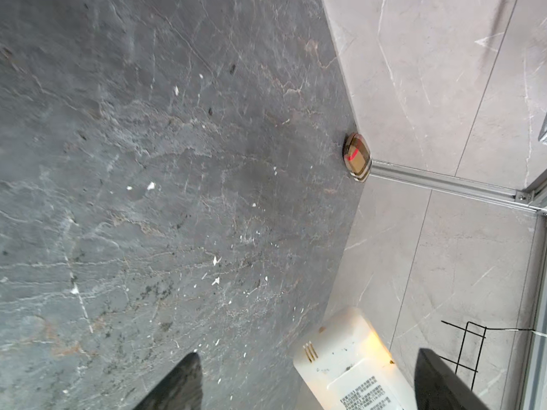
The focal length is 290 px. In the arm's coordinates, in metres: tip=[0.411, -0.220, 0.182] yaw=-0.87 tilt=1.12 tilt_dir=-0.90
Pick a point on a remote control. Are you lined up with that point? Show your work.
Remote control: pixel (348, 370)
Where the gripper would land if it went straight down: (33, 240)
Gap right in the picture ≈ 0.056 m
Gap up in the picture ≈ -0.075 m
Picture right, in the arm's axes = (cos(yaw), sin(yaw)) = (cos(-0.87), sin(-0.87)) = (0.645, -0.764)
Picture up, in the arm's axes = (-sin(yaw), cos(yaw)) = (0.764, 0.645)
Move = gap right * picture right + gap up * picture up = 0.056 * (0.645, -0.764) + (-0.075) * (0.764, 0.645) = (-0.021, -0.091) m
Target = tip + move = (0.411, -0.220) + (-0.021, -0.091) = (0.390, -0.311) m
Distance to move = sqrt((-0.021)^2 + (-0.091)^2) = 0.093 m
Lined up (within 0.02 m)? 0.093 >= 0.02, so no
